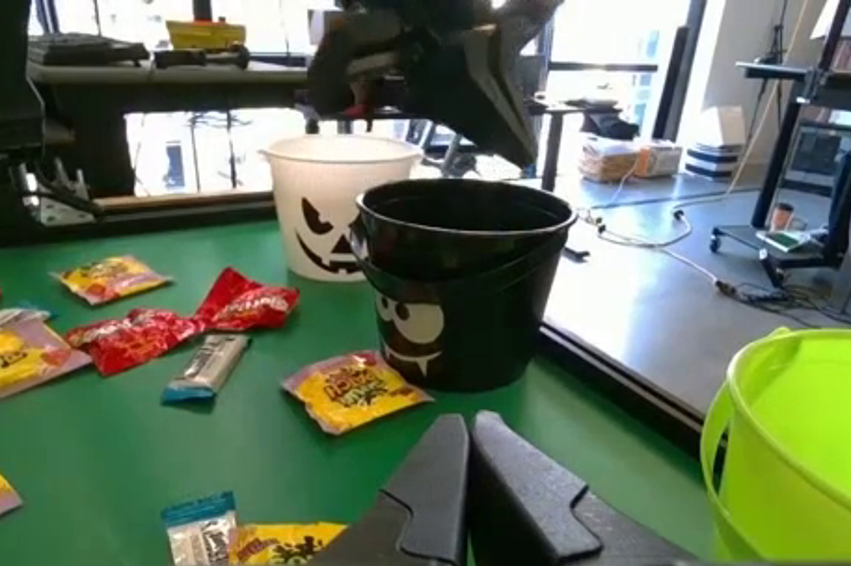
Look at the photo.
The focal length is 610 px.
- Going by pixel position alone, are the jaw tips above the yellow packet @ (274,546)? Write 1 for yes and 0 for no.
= 1
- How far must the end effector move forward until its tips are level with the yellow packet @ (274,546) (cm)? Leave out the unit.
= 12.3
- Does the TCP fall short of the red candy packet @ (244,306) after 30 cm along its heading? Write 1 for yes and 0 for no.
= 1
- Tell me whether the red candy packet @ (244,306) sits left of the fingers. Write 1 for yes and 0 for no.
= 1
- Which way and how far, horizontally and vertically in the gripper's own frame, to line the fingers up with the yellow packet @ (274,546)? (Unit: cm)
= left: 7.3, down: 12.5
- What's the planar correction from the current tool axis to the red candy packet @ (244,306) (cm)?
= left: 14.9, down: 9.2
